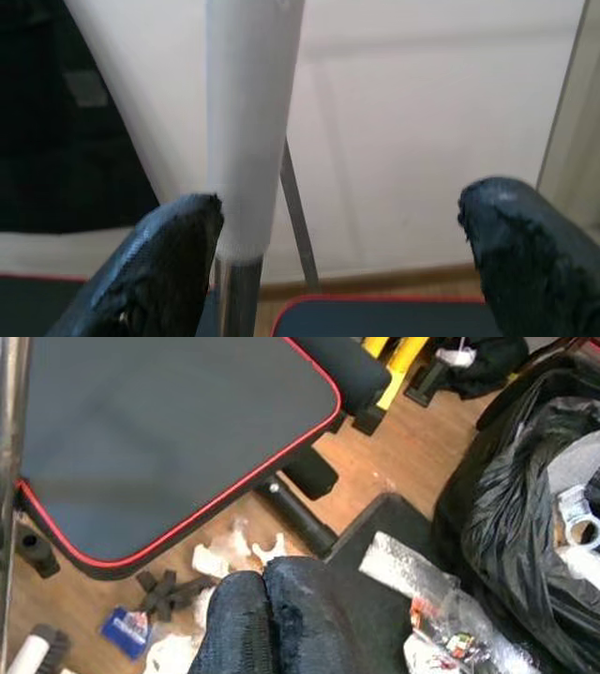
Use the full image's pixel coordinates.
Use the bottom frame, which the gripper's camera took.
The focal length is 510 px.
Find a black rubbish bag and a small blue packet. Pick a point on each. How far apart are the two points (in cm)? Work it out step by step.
Black rubbish bag: pixel (550, 524), depth: about 76.8 cm
Small blue packet: pixel (132, 628), depth: about 71.6 cm
Offset in the image plane: about 63.8 cm
Depth offset = 76.8 - 71.6 = 5.2 cm
Total distance = sqrt(offset in the image plane^2 + depth offset^2) = sqrt(63.8^2 + 5.2^2) = 64.0 cm
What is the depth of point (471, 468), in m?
0.89
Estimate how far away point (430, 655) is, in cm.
79.9
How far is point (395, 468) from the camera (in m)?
1.00
